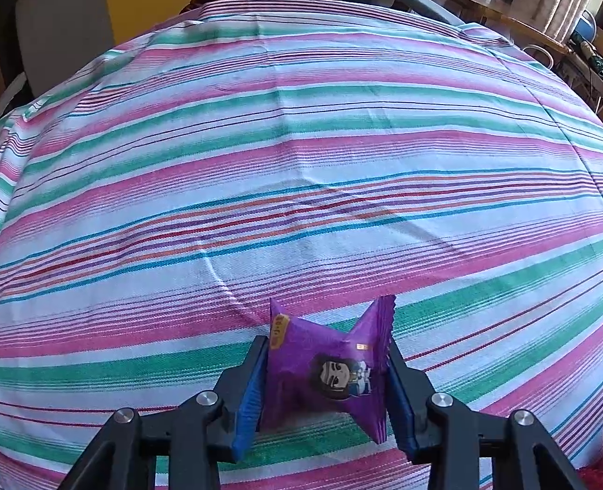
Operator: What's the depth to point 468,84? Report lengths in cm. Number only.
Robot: 26.1
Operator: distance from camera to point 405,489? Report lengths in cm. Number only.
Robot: 9.9
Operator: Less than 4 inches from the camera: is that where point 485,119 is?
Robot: no
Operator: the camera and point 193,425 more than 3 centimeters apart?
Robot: yes
